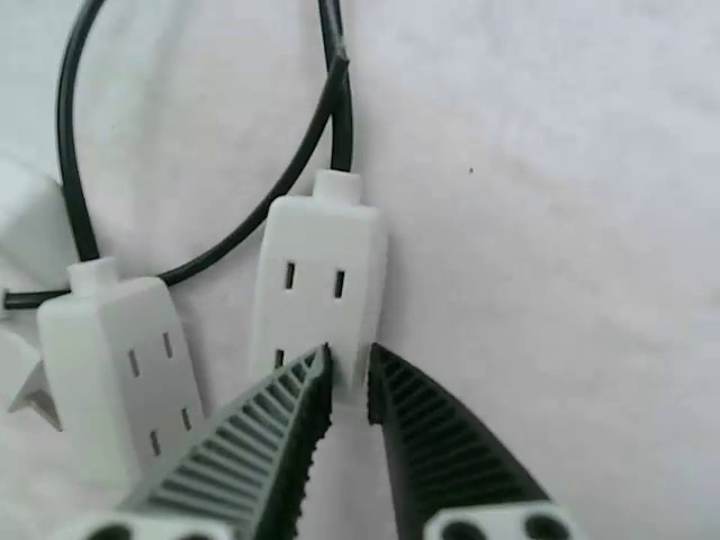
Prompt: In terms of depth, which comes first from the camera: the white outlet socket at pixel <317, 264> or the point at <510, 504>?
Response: point at <510, 504>

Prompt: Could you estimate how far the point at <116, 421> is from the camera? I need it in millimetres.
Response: 129

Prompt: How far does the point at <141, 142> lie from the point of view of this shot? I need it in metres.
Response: 0.143

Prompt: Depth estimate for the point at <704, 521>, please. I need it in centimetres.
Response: 13.2

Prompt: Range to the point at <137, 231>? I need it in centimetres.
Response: 14.6

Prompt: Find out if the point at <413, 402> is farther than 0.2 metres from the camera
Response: no

